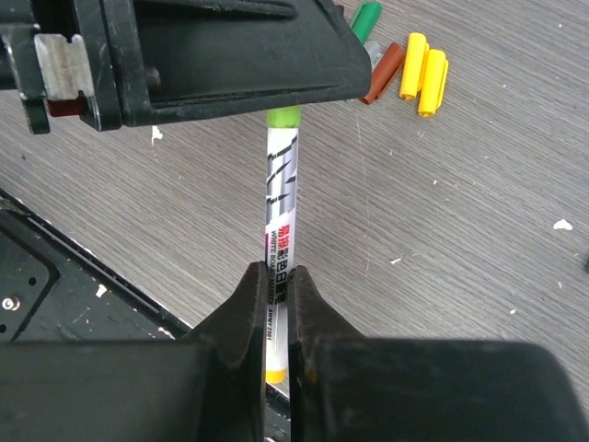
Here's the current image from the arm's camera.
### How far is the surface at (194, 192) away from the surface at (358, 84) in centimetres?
~18 centimetres.

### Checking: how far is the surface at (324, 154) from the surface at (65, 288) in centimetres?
~21 centimetres.

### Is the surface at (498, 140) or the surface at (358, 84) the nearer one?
The surface at (358, 84).

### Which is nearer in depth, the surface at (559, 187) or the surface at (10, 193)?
The surface at (559, 187).

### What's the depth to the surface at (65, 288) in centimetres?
~28 centimetres.

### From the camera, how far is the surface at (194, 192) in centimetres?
~28 centimetres.

